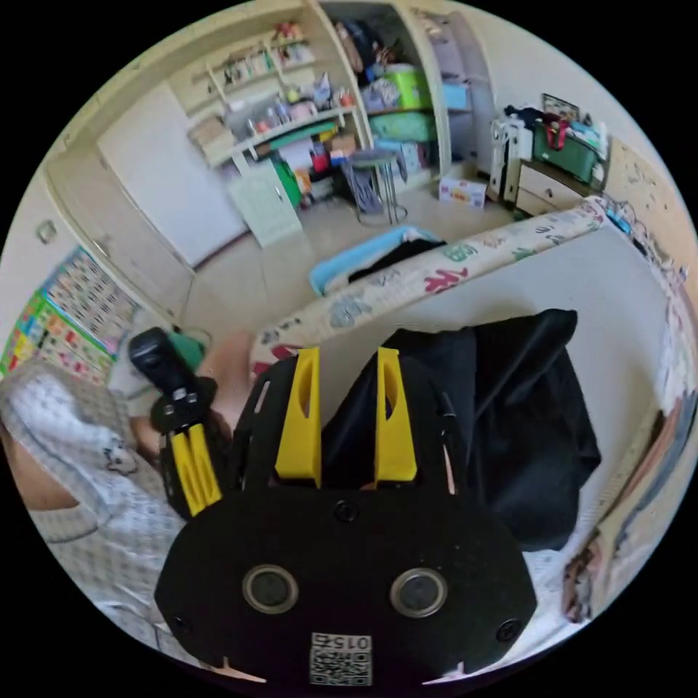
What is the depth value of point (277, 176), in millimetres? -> About 1537 millimetres.
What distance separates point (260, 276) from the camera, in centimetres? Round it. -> I'd estimate 189 centimetres.
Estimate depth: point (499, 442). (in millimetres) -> Close to 251 millimetres.
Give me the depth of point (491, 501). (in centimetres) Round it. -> Around 22 centimetres.
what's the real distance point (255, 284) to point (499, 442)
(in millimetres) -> Straight line: 2150 millimetres.
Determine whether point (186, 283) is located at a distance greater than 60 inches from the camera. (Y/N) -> Y.
